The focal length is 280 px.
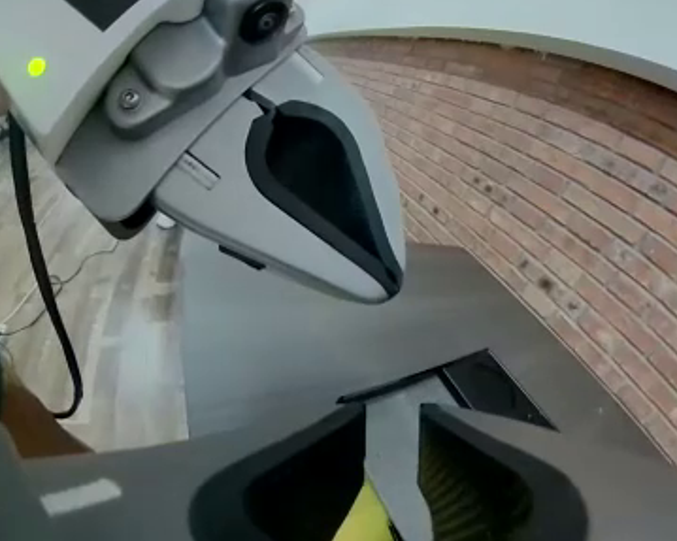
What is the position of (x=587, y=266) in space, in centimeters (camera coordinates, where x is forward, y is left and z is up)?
(55.8, -62.8, 0.9)

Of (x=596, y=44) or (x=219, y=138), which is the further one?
(x=596, y=44)

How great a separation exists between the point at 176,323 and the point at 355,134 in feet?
4.602

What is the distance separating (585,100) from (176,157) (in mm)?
933

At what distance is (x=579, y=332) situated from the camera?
0.569 metres

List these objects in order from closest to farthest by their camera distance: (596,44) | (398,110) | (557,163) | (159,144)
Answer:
(159,144)
(596,44)
(557,163)
(398,110)

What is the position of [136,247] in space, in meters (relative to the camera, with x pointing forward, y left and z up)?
(1.550, 1.179, 0.126)

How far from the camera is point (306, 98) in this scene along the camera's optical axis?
104 mm

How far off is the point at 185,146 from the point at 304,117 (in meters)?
0.045

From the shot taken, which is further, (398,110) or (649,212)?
(398,110)

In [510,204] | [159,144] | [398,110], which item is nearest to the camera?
[159,144]

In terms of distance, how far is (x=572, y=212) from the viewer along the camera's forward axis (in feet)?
1.947

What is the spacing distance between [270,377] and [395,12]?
5.400ft

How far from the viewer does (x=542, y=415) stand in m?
0.299

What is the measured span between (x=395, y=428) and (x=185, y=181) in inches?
11.43

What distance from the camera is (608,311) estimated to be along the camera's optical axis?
0.503 meters

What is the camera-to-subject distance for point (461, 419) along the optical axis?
8.2 centimetres

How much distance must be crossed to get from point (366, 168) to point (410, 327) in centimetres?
43.9

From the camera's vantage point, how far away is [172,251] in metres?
1.625

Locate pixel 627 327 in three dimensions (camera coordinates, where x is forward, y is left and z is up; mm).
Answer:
(458, -668, -140)

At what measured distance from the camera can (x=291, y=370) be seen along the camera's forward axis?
1.235 ft

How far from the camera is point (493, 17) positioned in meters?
0.639

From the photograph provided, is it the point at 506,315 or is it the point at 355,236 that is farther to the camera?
the point at 506,315
